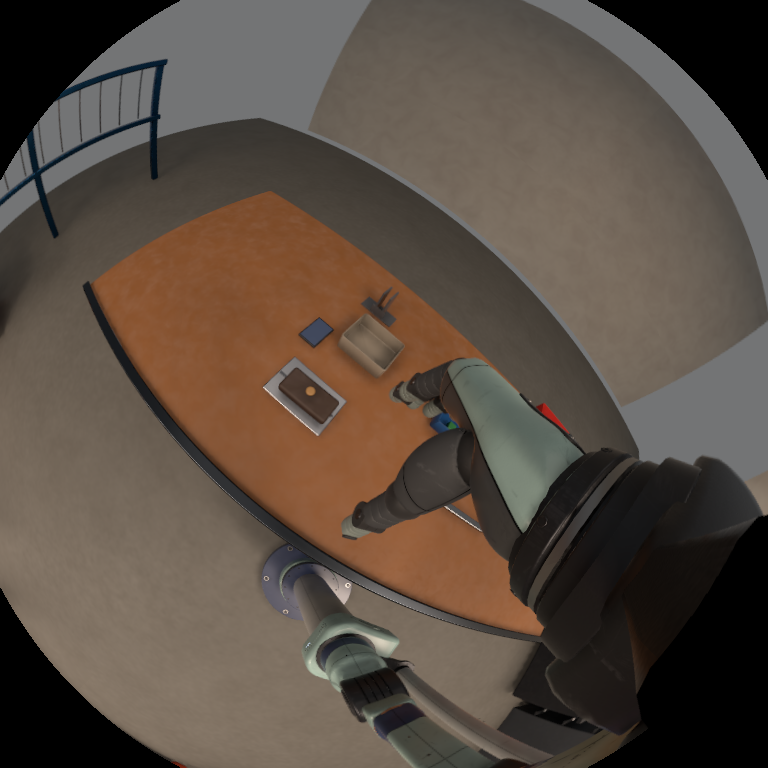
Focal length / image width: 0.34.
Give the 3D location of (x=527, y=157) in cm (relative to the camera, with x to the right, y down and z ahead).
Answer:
(216.4, -341.6, 246.1)

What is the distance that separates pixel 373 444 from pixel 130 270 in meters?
0.95

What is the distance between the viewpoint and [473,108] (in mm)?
2225

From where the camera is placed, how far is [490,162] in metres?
2.83

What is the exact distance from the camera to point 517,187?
291.3 cm

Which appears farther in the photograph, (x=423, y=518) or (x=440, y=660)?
(x=440, y=660)

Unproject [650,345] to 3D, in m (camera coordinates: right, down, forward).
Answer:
(5.017, -0.725, 3.055)

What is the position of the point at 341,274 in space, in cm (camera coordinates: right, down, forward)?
(-14.6, -37.5, 83.6)

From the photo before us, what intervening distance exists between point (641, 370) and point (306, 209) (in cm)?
629.9

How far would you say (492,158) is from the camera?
9.055 ft

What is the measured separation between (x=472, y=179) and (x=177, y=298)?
4547mm

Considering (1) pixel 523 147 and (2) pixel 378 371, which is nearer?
(2) pixel 378 371

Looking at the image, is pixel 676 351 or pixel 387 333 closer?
pixel 387 333

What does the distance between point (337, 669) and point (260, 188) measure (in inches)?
140.25

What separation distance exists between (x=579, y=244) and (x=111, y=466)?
5763mm

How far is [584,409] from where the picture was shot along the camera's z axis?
3.06 m

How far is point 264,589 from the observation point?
924 millimetres

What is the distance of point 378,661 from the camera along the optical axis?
0.35 metres

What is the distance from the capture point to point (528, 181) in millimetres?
2744

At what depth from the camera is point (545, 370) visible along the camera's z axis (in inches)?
112.33

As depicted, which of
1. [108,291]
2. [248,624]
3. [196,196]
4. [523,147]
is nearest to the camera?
[108,291]

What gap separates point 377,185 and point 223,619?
4846 mm

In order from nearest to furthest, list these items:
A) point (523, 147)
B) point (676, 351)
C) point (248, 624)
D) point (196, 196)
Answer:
point (248, 624) < point (196, 196) < point (523, 147) < point (676, 351)
